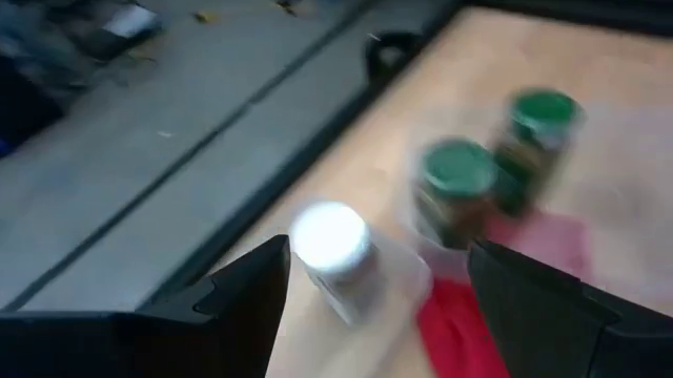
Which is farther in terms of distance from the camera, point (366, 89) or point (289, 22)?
point (289, 22)

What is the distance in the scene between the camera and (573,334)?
6.2cm

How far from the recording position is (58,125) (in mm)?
2161

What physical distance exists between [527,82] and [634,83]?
11.0cm

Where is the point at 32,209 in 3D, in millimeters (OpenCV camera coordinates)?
(-1578, 86, 1729)

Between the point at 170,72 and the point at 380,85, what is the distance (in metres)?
2.301

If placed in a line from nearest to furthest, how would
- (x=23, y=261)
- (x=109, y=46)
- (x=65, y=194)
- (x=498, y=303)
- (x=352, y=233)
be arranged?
(x=498, y=303), (x=352, y=233), (x=23, y=261), (x=65, y=194), (x=109, y=46)

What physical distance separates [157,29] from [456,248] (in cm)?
324.0

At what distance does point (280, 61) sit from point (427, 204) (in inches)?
83.42

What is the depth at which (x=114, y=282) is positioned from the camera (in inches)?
53.93

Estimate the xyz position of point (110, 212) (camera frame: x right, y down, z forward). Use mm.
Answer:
(-1089, 95, 1609)

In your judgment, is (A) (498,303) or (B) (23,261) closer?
(A) (498,303)

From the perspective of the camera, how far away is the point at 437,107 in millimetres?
416

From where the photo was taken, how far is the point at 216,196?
1.546 meters

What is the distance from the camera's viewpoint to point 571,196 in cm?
31.5

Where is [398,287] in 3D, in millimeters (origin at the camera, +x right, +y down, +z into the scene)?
(50, 81, 290)

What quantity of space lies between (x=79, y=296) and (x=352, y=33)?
6.645 feet

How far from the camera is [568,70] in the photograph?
41.8 centimetres

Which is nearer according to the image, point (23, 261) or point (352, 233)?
point (352, 233)

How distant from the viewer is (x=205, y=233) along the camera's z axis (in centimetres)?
143.2

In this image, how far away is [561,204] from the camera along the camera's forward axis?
12.32 inches

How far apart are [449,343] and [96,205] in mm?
1911

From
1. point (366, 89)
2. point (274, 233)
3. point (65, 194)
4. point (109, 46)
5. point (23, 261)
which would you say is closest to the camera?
point (274, 233)
